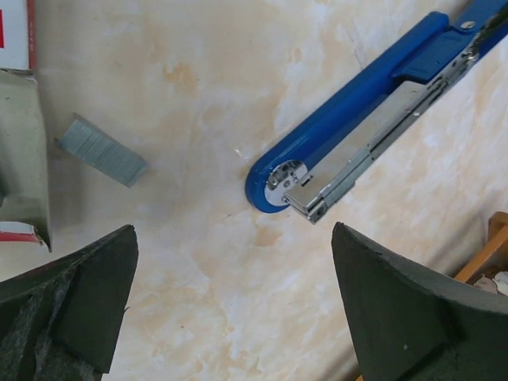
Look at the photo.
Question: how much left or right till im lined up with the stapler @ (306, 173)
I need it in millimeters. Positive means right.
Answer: +36

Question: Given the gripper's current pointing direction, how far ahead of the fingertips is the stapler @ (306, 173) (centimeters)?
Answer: 3.7

